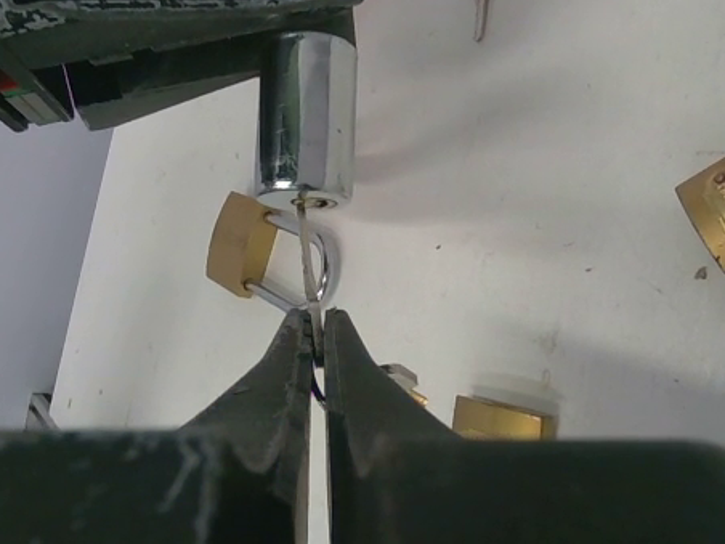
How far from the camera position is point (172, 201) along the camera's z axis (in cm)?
48.6

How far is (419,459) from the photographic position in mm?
34

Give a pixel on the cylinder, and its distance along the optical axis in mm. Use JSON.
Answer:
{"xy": [310, 122], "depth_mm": 150}

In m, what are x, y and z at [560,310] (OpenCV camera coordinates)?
(0.067, 0.013, 0.218)

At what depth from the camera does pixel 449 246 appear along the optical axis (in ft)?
0.855

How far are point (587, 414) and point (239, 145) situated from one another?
0.965 feet

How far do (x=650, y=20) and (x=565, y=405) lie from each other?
5.19 inches

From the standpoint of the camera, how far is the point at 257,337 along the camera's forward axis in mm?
359

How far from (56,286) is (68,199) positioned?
0.102 metres

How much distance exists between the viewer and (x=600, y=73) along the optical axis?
22.2 centimetres

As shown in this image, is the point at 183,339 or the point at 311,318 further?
the point at 183,339

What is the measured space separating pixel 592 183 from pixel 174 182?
14.14 inches

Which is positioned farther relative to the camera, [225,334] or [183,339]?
[183,339]

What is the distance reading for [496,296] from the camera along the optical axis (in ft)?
0.785

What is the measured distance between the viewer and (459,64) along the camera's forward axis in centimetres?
27.5

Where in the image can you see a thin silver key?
(308, 257)

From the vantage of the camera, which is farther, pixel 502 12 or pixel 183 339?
pixel 183 339

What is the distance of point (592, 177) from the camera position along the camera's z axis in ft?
0.714

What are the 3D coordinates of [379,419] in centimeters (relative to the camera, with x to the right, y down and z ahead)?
(0.2, 2.0, 8.5)
